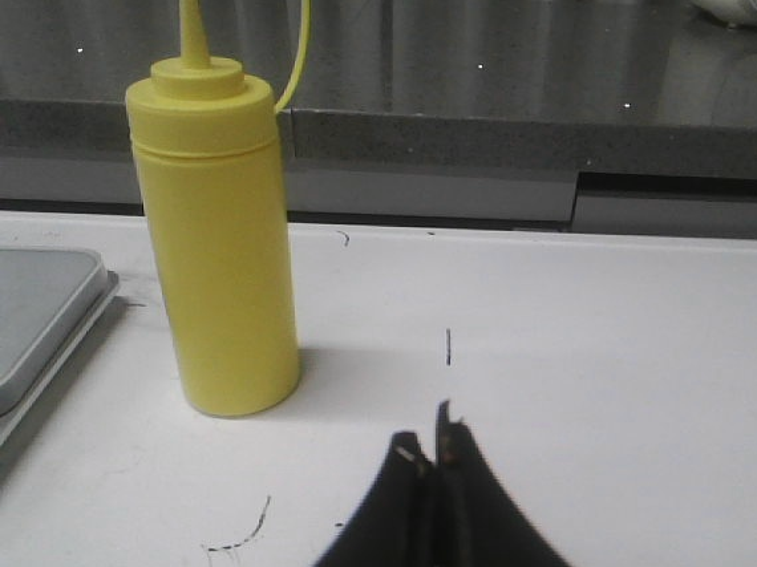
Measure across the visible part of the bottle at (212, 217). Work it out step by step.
True size ≈ 17.5 cm
Edge pixels: (208, 414), (217, 57)
Apparent size = sqrt((217 - 208)^2 + (414 - 57)^2) = 357 px
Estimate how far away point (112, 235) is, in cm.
51.5
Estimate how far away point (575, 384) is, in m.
0.38
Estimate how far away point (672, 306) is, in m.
0.45
